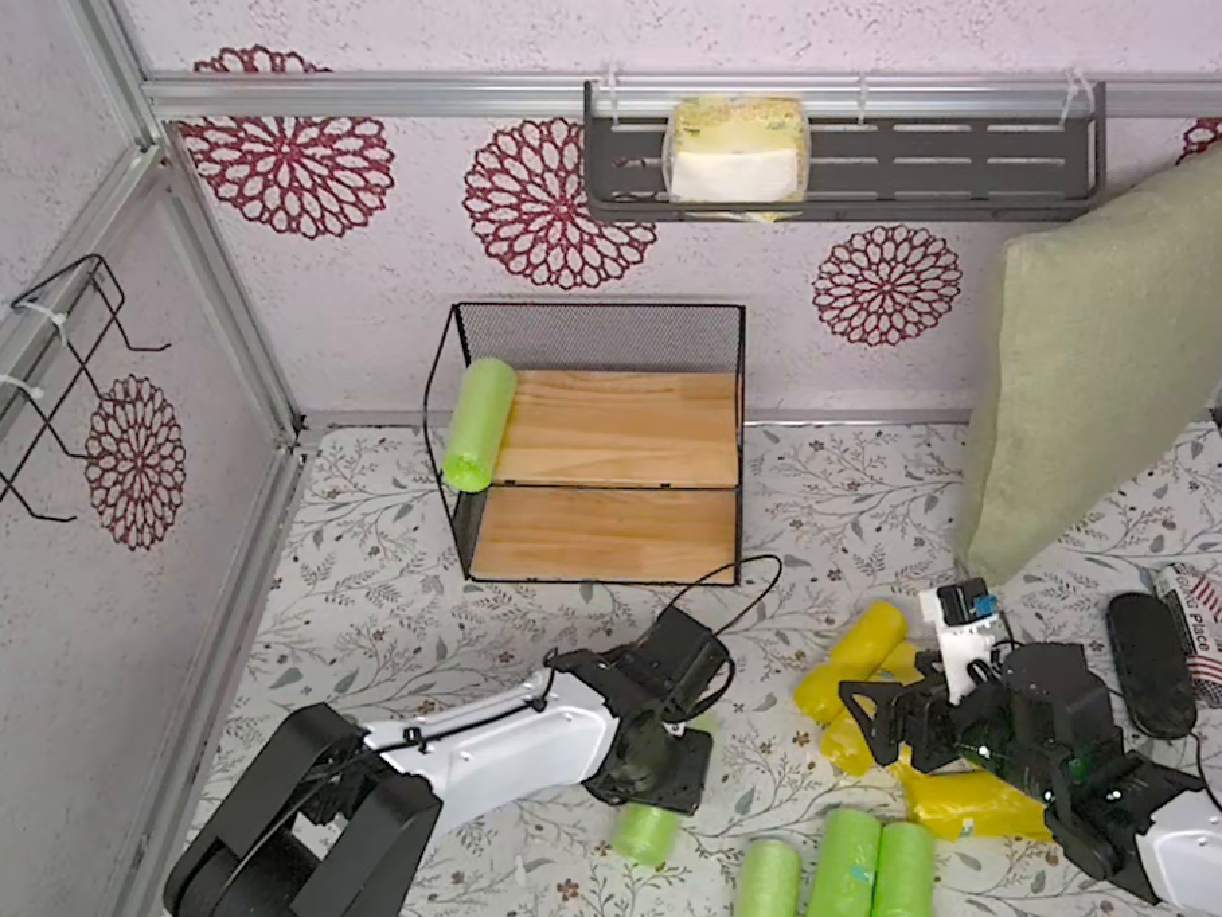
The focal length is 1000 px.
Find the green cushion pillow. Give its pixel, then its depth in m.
(1119, 315), 0.859 m
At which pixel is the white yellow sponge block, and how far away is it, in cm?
(726, 155), 92.4 cm
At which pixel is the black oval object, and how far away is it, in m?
(1159, 623), 1.033 m
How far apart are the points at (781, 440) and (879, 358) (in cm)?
15.9
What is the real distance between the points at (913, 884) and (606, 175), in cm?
68.1
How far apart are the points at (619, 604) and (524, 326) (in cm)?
35.9
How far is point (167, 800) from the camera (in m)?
0.96
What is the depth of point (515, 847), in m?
0.90
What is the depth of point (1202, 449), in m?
1.21
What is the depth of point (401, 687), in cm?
100.3
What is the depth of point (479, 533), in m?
1.10
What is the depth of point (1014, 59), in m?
0.94
